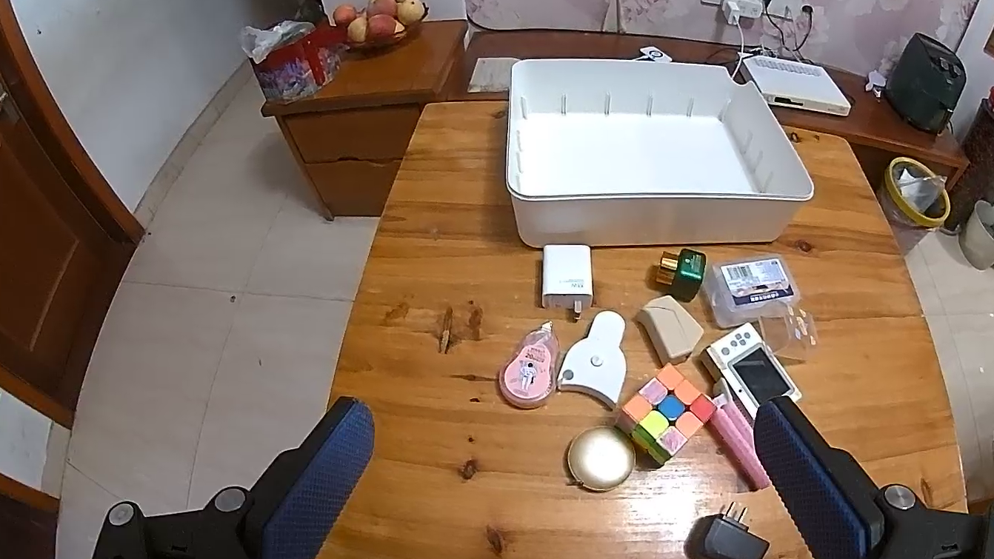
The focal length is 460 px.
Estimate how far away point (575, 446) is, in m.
0.34
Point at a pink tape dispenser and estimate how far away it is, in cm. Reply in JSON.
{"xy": [531, 375], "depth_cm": 36.8}
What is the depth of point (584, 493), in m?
0.33
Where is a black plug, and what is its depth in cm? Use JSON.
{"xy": [727, 542], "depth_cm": 28.4}
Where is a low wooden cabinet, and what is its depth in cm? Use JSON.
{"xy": [359, 101], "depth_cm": 93.8}
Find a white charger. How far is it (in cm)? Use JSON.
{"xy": [566, 279], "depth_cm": 41.1}
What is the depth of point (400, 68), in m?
0.98
